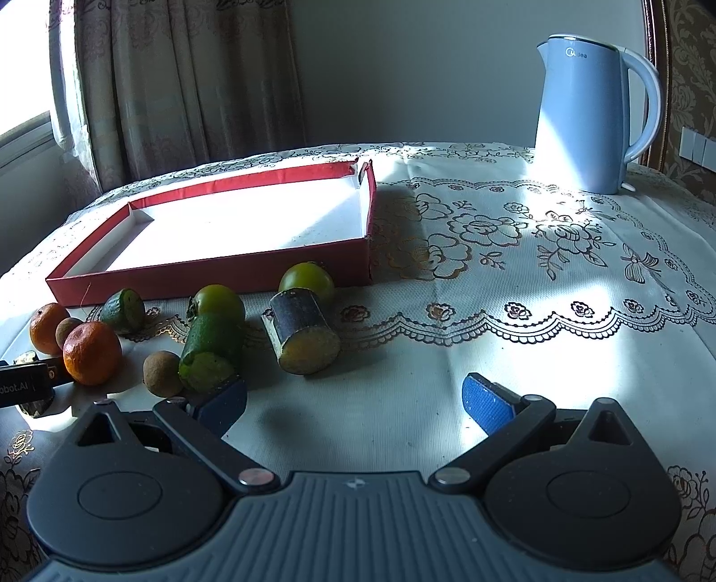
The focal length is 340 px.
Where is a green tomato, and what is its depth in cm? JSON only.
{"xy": [304, 276], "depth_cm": 19.5}
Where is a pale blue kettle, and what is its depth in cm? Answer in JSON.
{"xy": [582, 148], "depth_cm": 35.5}
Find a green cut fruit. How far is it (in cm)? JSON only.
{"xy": [123, 312], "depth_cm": 19.5}
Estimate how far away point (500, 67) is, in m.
0.865
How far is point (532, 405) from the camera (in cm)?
8.2
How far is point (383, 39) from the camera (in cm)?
93.6
